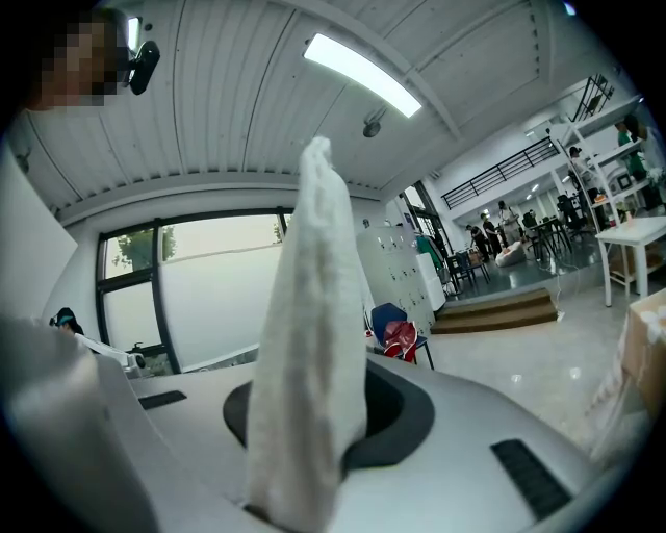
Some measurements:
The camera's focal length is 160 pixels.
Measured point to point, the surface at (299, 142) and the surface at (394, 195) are 2.16 m apart.
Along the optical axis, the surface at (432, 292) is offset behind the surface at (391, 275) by 0.40 m.
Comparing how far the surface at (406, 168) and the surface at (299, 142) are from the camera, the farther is the surface at (406, 168).
